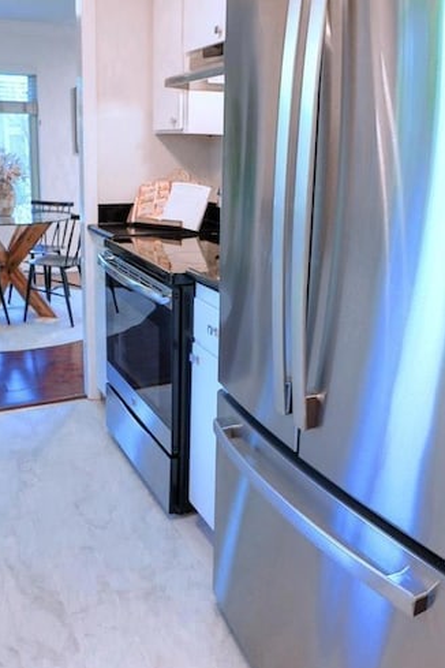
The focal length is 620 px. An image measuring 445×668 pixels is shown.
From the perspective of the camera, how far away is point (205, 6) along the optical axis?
2.46 meters

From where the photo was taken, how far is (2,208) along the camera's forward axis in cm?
444

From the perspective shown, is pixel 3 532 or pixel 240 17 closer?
pixel 240 17

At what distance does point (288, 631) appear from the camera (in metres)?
1.44

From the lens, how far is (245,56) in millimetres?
1346

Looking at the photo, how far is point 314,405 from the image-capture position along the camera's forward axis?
1.23 meters

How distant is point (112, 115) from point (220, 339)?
184 cm

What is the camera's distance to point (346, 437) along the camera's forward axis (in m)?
1.17

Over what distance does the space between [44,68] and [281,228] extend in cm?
580

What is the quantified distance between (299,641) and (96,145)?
2.43 m

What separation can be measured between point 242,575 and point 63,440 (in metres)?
1.48

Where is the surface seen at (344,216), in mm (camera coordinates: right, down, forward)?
(213, -208, 1087)

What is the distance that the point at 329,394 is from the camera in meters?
1.20

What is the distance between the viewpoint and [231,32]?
1403mm

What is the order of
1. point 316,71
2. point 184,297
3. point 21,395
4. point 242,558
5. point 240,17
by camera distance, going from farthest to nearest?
point 21,395, point 184,297, point 242,558, point 240,17, point 316,71

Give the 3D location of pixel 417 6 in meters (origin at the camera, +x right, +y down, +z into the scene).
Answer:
(0.29, -0.49, 0.91)

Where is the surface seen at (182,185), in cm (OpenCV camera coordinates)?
(-20, -73, 300)

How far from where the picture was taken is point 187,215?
2940 mm

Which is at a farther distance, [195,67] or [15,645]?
[195,67]

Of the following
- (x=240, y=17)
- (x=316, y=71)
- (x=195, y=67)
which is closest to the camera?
(x=316, y=71)

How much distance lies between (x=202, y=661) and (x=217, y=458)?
54 cm

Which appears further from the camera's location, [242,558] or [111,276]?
[111,276]

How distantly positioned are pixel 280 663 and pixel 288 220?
3.35 feet
